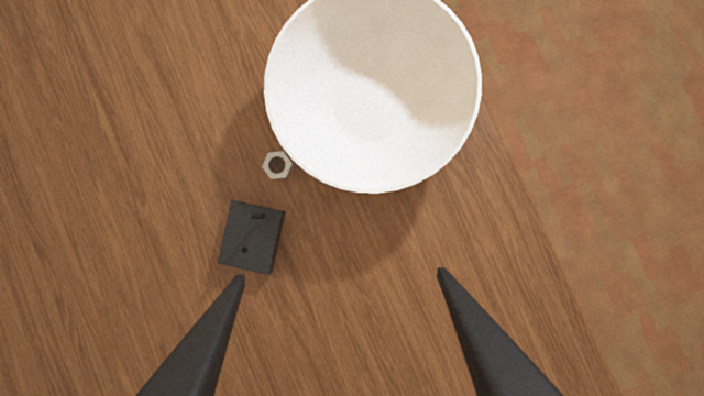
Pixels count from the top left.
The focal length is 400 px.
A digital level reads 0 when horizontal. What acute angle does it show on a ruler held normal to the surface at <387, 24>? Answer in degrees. 41
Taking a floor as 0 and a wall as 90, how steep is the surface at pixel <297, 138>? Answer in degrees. 59
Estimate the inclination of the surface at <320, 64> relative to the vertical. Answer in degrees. 49
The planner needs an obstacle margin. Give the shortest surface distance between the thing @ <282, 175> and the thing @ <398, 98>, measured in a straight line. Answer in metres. 0.025
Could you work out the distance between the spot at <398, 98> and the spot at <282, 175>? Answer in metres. 0.136
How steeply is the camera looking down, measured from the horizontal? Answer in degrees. 86
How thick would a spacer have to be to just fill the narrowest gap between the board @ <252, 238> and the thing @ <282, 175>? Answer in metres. 0.028
